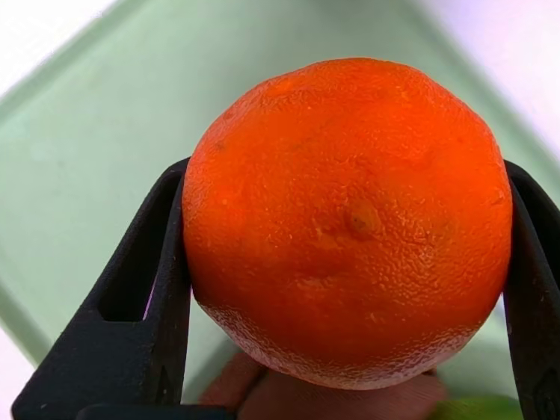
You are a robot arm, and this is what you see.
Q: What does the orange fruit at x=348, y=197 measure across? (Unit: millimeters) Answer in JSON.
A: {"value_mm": 62}
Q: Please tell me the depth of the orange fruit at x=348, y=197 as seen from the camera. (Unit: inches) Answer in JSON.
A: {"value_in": 3.2}
